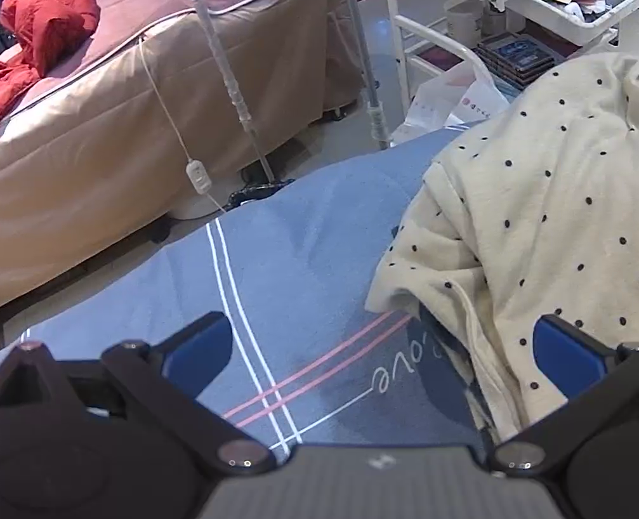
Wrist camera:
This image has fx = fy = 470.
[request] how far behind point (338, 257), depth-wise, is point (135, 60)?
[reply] around 0.468 meters
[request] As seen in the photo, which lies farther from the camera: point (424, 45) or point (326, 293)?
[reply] point (424, 45)
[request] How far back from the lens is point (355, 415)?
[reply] around 0.378 meters
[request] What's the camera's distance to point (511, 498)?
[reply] around 0.053 meters
